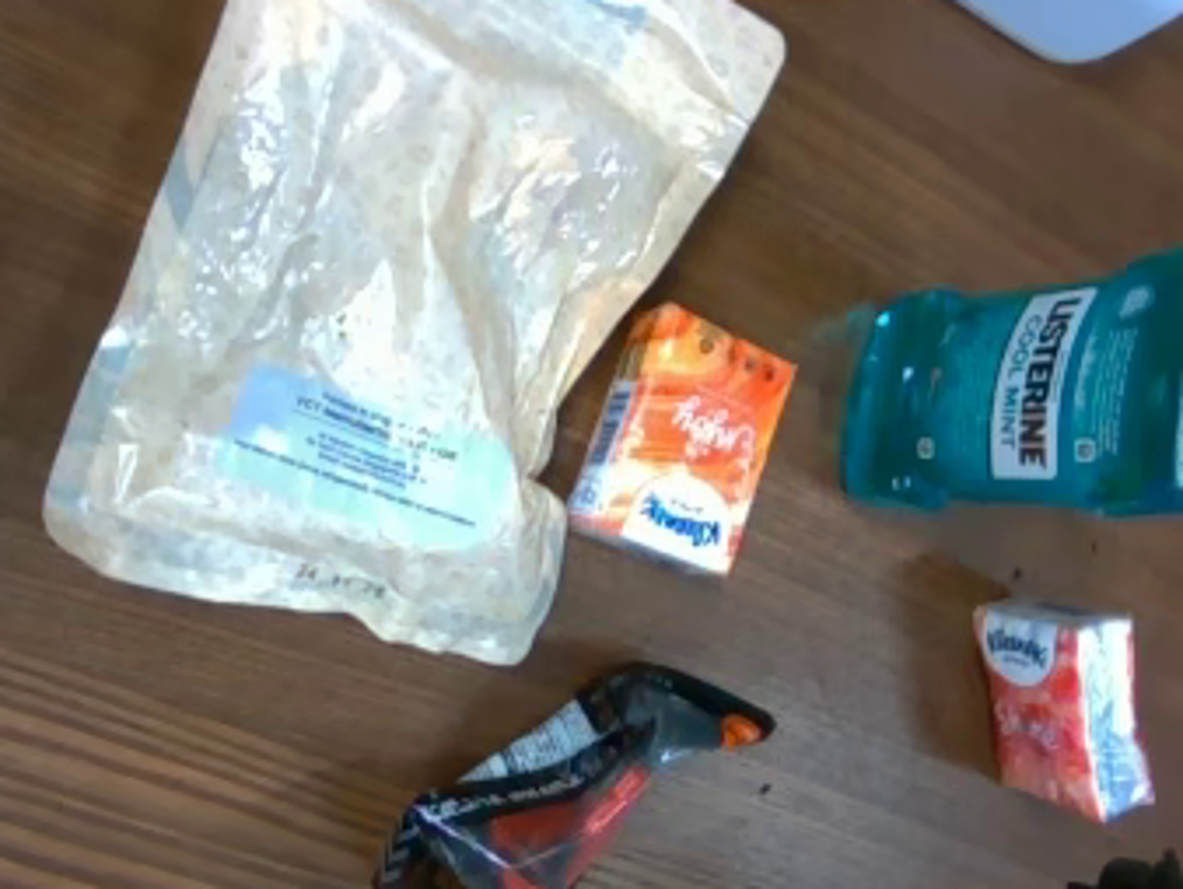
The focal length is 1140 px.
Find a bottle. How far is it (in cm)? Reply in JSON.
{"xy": [1090, 397], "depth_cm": 31.2}
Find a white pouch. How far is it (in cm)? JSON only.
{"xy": [484, 85], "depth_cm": 32.0}
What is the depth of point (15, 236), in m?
0.305
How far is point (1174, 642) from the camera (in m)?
0.481
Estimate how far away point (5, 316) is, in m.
0.305
